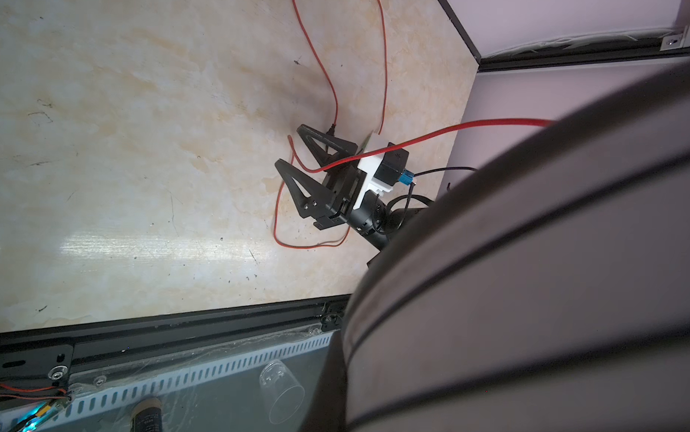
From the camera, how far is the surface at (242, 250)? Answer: 17.4 inches
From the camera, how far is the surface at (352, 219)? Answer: 13.4 inches
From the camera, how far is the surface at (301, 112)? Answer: 17.0 inches
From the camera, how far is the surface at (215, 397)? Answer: 19.3 inches
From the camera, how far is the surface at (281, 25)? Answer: 14.6 inches
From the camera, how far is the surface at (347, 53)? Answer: 17.8 inches
